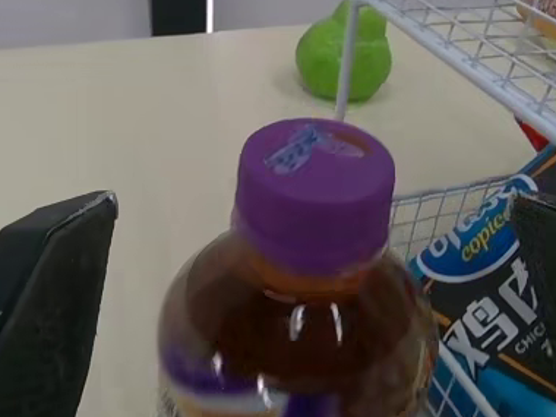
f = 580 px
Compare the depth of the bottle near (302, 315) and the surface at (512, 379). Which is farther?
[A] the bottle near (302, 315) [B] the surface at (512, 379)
B
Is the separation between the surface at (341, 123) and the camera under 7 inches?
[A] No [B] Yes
B
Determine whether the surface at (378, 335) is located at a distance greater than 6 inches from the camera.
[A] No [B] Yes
A
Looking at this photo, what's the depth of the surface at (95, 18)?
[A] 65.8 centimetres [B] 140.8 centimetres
A
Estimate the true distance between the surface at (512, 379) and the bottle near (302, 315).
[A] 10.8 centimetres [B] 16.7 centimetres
A
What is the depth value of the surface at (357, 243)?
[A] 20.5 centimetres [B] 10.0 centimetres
B
